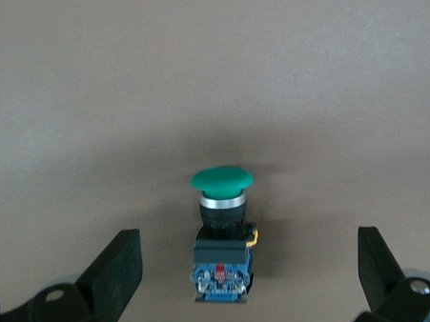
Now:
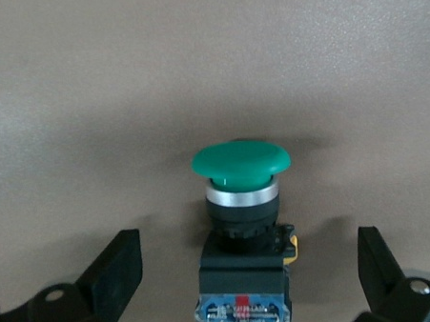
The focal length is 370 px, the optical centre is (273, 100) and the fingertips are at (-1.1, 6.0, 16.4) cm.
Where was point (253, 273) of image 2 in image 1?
[228, 251]
